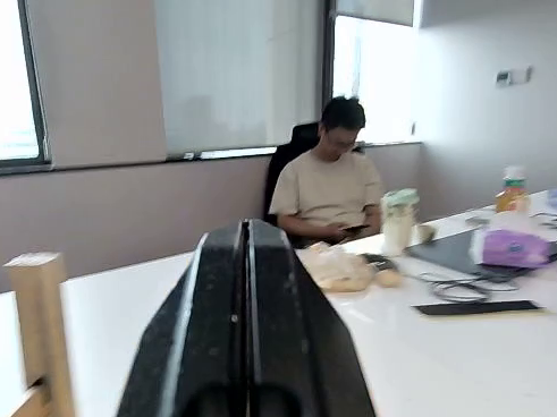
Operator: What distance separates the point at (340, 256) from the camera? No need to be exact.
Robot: Close to 76 cm.
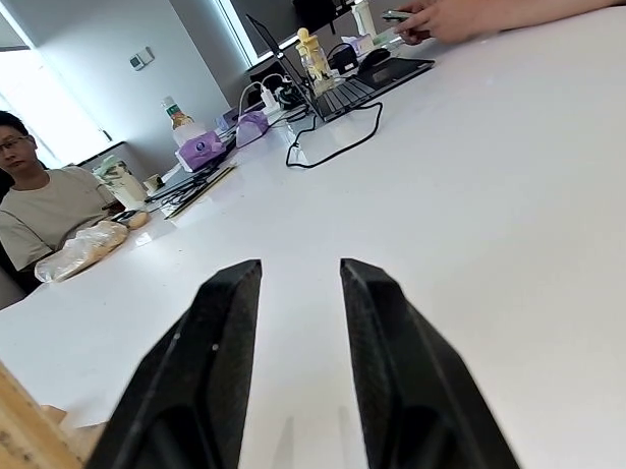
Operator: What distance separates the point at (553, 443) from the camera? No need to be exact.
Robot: Close to 10 cm.
